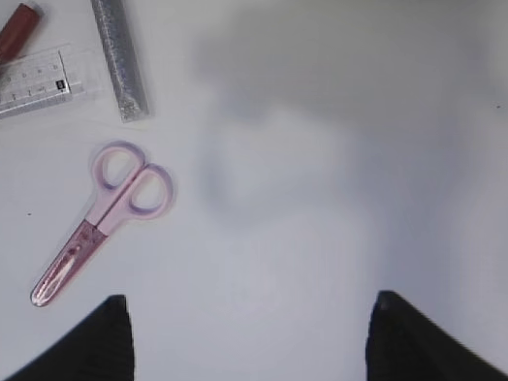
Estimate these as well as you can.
Question: If this photo were mirrored horizontally, on which side of the gripper would the pink scissors @ <112, 207> appear, right or left?
Answer: right

Question: If each half of the frame held a separate inventory, which half's inventory, left or right, would be missing the pink scissors @ <112, 207>?
Answer: right

